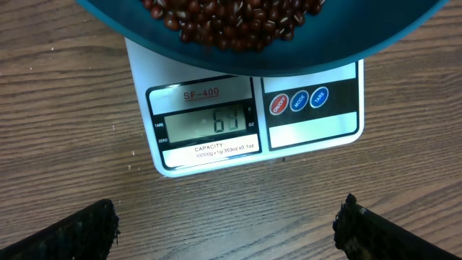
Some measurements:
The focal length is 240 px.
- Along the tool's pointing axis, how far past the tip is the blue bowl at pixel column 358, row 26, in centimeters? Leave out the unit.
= 4.2
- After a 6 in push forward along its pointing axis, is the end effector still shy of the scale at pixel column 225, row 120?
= No
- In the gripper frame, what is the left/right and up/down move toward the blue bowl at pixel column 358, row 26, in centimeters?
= right: 5.7 / up: 6.8
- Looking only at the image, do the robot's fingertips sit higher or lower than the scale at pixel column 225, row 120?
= Lower
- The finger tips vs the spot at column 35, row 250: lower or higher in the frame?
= Higher
